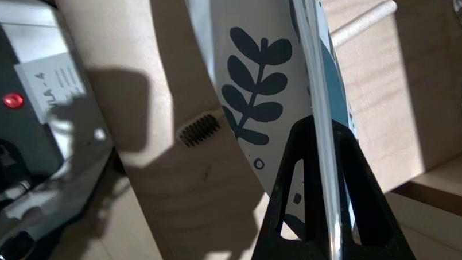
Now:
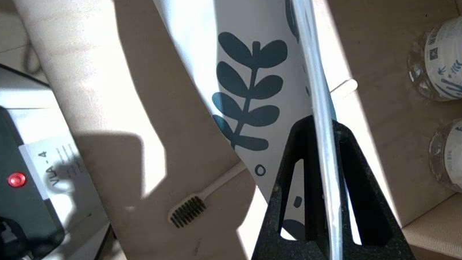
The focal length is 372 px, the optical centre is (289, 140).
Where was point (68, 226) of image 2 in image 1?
[67, 153]
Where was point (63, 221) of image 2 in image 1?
[63, 148]
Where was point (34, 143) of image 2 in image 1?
[31, 63]
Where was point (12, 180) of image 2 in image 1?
[8, 101]
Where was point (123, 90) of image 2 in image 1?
out of view
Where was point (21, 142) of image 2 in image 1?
[17, 61]
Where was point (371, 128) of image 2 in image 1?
[404, 60]
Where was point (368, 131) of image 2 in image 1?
[400, 63]
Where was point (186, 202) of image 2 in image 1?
[198, 119]
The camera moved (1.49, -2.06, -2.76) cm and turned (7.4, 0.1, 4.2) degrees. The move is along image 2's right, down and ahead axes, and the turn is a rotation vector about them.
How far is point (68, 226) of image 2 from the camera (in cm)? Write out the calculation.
Match in image 1: (67, 153)
Lens distortion: small
With the camera's turn undone = (67, 153) rotated by (-7.4, -0.1, -4.2) degrees = (66, 218)
Disparity in y = 218 - 226 = -8 px, too small to triangulate
Depth: about 65.3 cm
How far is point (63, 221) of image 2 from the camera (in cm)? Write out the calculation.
Match in image 1: (63, 148)
Lens distortion: small
With the camera's turn undone = (63, 148) rotated by (-7.4, -0.1, -4.2) degrees = (62, 213)
Disparity in y = 213 - 221 = -8 px, too small to triangulate
Depth: about 65.0 cm
